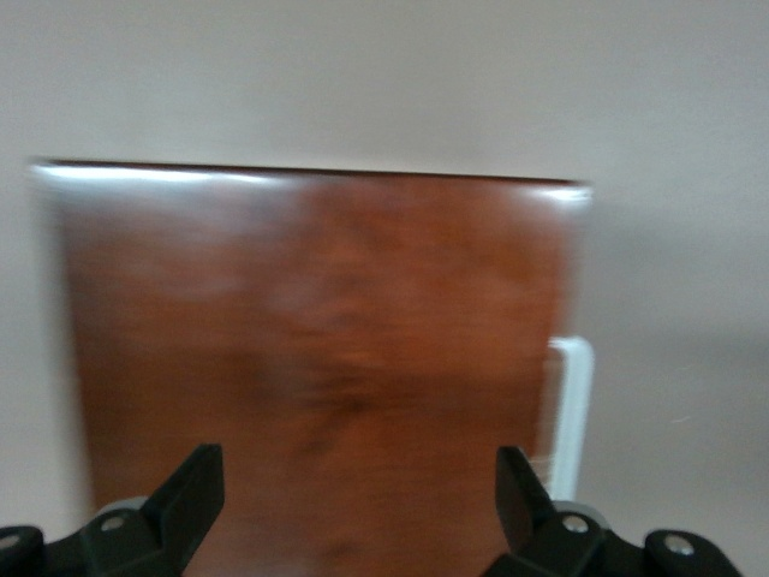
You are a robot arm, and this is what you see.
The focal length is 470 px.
[INFO] distance, fingertips to the handle seen at [573, 410] (cm): 35.7
